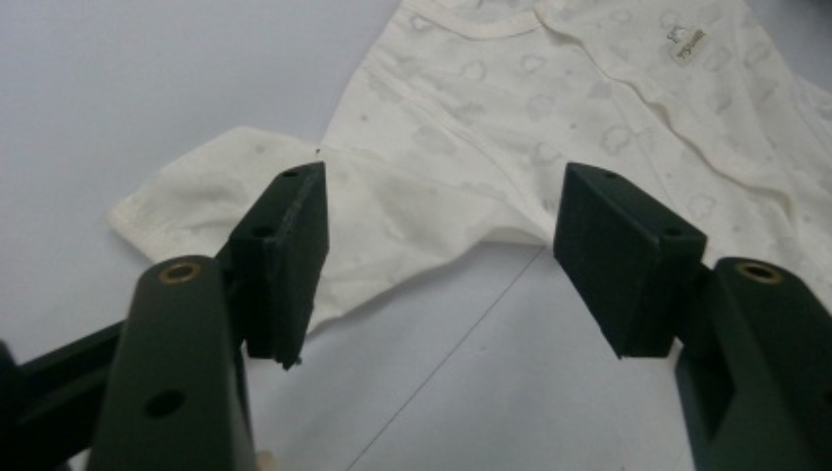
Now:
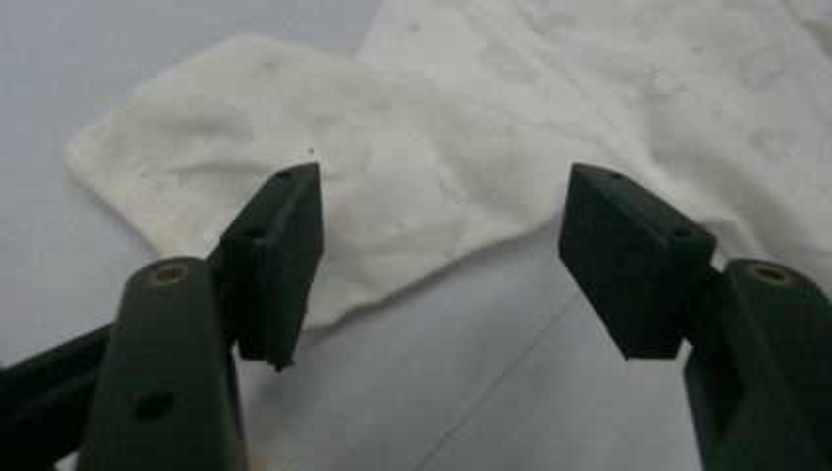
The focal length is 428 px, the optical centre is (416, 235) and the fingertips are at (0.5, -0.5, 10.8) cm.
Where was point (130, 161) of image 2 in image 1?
[157, 221]
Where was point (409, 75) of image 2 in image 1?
[361, 153]
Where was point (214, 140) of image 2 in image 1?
[219, 203]
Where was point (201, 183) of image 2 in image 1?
[208, 234]
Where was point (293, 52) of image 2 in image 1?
[276, 139]
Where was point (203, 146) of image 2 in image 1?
[210, 208]
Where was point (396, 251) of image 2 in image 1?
[354, 279]
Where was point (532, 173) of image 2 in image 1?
[450, 221]
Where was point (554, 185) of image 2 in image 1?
[466, 228]
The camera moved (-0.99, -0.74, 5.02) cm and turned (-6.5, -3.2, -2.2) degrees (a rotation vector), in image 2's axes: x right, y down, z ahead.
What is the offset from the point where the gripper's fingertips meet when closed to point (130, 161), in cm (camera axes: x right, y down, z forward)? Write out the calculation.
Same point in image 1: (157, 221)
Lens distortion: small
Without the rotation = (157, 221) rotated by (6.5, 3.2, 2.2) degrees = (188, 164)
Shift in x = 188 - 130 = 58 px
Pixels from centre = 188 - 416 = -228 px
Depth = (focal length · move right - pixels from centre · move ahead) / shift = (428 · (-0.99) - (-228) · 5.02) / 58 = (-423.72 - (-1144.56)) / 58 = 720.84 / 58 = 12.4 cm
Right of the camera = (x - centre x) · depth / focal length = (130 - 416) · 12.4 / 428 = -8.3 cm
Down from the camera = (y - centre y) · depth / focal length = (161 - 235) · 12.4 / 428 = -2.1 cm
From the fingertips = (right, down, depth) - fingertips = (-8.3, -2.1, 12.4) - (0.5, -0.5, 10.8) = (-8.8, -1.6, 1.6) cm
Would closing now pinch that exact spot? no
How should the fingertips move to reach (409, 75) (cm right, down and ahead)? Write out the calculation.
Same point in image 1: (361, 153)
Lens distortion: small
Without the rotation = (361, 153) rotated by (6.5, 3.2, 2.2) degrees = (388, 100)
Shift in y = 100 - 75 = 25 px
Pixels from centre = 100 - 235 = -135 px
Depth = (focal length · move down - pixels from centre · move ahead) / shift = (428 · (-0.74) - (-135) · 5.02) / 25 = (-316.72 - (-677.7)) / 25 = 360.98 / 25 = 14.4 cm
Right of the camera = (x - centre x) · depth / focal length = (409 - 416) · 14.4 / 428 = -0.2 cm
Down from the camera = (y - centre y) · depth / focal length = (75 - 235) · 14.4 / 428 = -5.4 cm
From the fingertips = (right, down, depth) - fingertips = (-0.2, -5.4, 14.4) - (0.5, -0.5, 10.8) = (-0.7, -4.9, 3.6) cm
Would closing now pinch that exact spot? no
